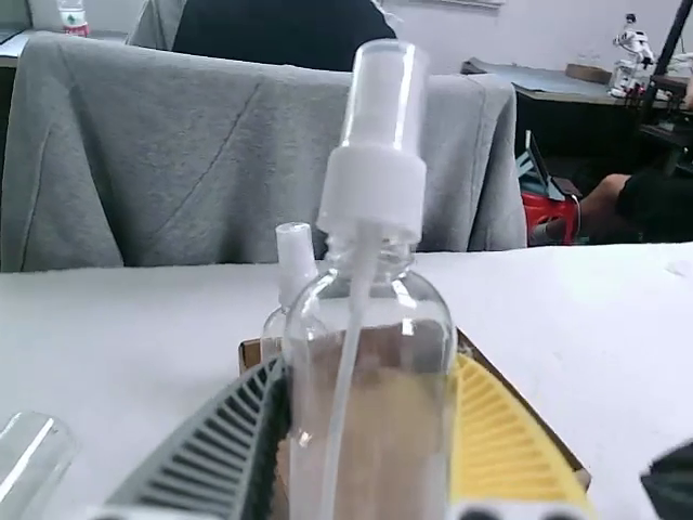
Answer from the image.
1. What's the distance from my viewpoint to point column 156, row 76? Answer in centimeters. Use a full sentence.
The depth of point column 156, row 76 is 41.1 cm.
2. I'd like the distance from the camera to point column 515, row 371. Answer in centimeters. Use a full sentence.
The distance from the camera to point column 515, row 371 comes out to 37.8 cm.
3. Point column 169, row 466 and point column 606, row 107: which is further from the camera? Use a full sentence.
Out of point column 169, row 466 and point column 606, row 107, the one further from the camera is point column 606, row 107.
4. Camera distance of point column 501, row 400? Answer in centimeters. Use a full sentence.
Seen from the camera, point column 501, row 400 lies at a depth of 9.6 cm.
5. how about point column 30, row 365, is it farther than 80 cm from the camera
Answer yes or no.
No
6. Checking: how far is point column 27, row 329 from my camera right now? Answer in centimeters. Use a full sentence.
In this image, the depth of point column 27, row 329 is roughly 37.2 cm.
